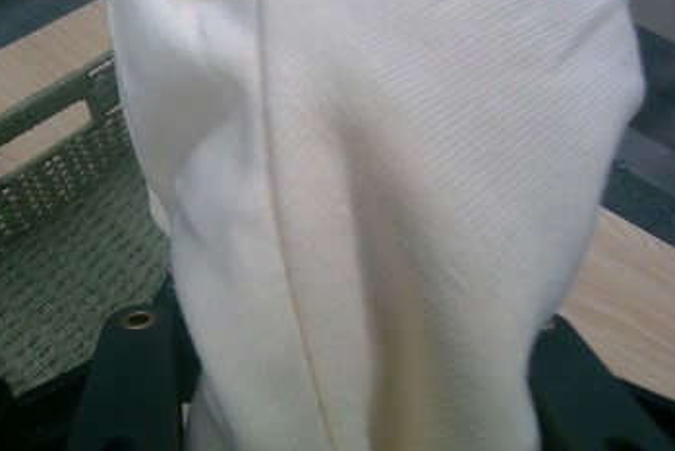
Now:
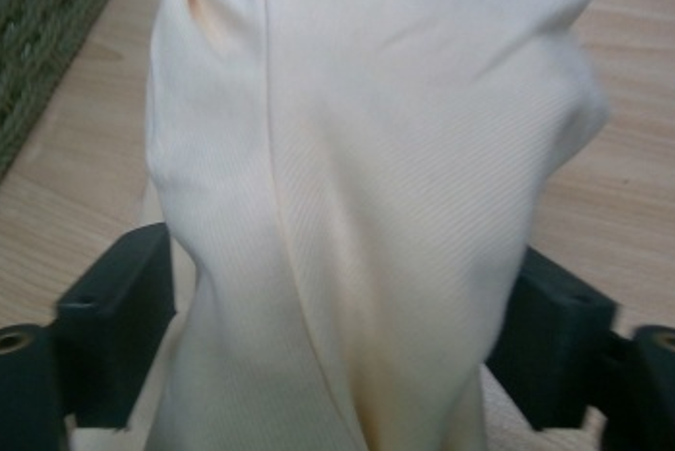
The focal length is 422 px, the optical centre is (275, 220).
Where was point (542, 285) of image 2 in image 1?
on the gripper
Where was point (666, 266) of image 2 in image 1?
out of view
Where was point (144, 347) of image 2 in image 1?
on the gripper
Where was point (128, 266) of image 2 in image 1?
on the gripper
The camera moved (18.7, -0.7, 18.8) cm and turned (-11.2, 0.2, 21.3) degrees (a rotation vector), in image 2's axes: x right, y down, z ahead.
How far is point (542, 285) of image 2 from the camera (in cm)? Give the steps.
Match in image 1: it moves with the camera, so can't triangulate
Depth ≈ 6.7 cm
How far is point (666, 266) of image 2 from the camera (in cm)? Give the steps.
Match in image 1: out of view, so can't triangulate
Depth ≈ 13.2 cm
